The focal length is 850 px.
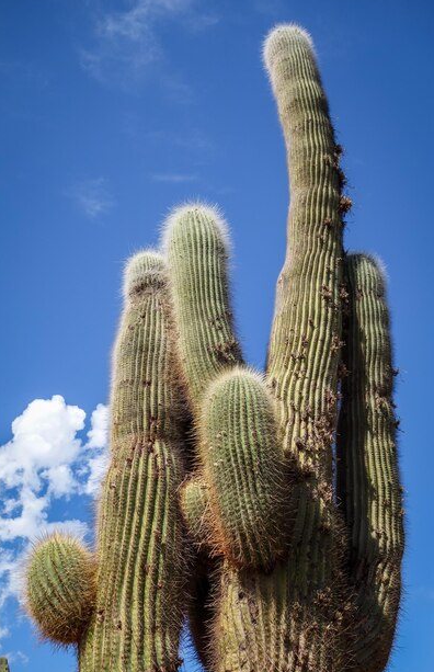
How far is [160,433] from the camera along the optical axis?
596 centimetres

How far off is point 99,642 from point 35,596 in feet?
1.83

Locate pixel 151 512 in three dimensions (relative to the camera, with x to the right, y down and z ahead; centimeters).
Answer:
(-43, 115, 557)

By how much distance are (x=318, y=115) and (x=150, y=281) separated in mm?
2019

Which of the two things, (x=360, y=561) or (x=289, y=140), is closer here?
(x=360, y=561)

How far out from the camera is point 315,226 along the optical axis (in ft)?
22.2

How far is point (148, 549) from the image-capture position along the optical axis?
5445mm

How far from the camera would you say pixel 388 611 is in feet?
18.8

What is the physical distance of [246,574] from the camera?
17.5ft

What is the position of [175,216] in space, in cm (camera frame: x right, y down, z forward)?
(-34, -99, 704)

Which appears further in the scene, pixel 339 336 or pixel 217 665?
pixel 339 336

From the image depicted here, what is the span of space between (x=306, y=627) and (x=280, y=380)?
66.9 inches

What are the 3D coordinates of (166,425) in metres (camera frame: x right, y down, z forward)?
(-0.36, 0.63, 6.00)

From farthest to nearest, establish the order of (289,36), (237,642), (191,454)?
(289,36) > (191,454) > (237,642)

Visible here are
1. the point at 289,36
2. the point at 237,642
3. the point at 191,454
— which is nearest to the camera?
the point at 237,642

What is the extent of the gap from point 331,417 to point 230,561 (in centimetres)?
126

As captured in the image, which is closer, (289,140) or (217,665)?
(217,665)

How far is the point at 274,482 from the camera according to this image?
523cm

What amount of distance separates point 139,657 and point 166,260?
10.3ft

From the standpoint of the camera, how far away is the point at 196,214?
697cm

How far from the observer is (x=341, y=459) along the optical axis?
6.31 metres

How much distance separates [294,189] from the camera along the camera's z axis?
6.96 meters

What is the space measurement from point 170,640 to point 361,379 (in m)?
2.46
